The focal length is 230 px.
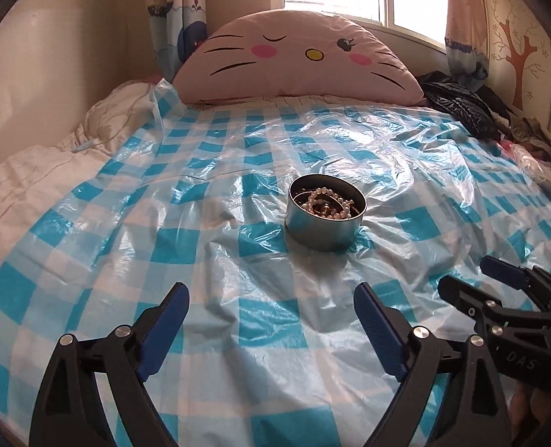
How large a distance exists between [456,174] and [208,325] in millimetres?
528

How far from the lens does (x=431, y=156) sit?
0.465m

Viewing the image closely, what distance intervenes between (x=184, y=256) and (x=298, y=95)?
0.802 meters

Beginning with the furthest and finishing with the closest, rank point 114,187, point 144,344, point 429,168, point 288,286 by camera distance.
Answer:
point 429,168
point 114,187
point 288,286
point 144,344

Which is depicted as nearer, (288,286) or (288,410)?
(288,410)

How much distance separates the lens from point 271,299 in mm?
208

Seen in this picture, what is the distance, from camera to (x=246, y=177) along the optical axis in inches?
14.10

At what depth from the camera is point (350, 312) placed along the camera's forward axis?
19.4 centimetres

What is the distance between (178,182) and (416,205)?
1.263ft

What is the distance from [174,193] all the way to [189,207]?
4.6cm

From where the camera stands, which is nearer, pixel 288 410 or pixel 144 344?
pixel 144 344

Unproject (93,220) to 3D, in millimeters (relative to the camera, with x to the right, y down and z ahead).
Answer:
(-260, -4, 245)

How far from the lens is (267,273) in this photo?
228 millimetres

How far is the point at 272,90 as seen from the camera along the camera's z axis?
78.2 cm

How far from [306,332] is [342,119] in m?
0.643

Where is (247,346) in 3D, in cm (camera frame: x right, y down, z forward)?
(-2.1, 9.4, 15.3)

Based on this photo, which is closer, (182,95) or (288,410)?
(288,410)

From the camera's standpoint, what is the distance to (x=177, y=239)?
0.265 meters

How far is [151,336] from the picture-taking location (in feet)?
0.226

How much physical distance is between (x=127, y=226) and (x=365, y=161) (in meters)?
0.428

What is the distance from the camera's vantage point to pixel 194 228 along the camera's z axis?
283 mm

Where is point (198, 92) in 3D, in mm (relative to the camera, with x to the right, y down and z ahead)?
(-294, -507, 729)

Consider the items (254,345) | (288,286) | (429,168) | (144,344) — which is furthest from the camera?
(429,168)
